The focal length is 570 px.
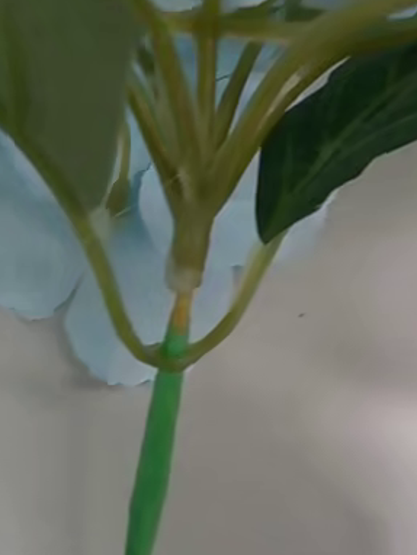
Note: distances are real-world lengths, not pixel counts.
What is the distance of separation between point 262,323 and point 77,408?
4.1cm

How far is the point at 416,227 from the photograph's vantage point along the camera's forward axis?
0.110m

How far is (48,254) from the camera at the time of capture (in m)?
0.115

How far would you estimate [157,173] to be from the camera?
0.113 metres

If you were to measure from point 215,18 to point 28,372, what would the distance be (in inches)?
3.06

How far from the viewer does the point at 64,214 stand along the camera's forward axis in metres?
0.115

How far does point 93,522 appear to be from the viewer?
0.111m

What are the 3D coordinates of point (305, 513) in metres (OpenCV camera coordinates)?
(0.019, 0.046, 0.108)

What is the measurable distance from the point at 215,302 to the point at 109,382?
0.027 m

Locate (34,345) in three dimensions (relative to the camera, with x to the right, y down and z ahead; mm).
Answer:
(-36, 14, 114)

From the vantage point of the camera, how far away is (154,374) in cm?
11.2

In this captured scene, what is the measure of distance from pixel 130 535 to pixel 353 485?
0.045 m

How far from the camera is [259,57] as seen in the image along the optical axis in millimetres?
109

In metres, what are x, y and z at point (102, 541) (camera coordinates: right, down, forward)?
(-0.022, 0.054, 0.111)

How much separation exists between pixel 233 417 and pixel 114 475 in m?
0.027

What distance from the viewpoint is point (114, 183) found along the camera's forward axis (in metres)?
0.115

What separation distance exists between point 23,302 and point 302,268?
0.056 metres

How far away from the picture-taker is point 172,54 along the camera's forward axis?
0.359ft
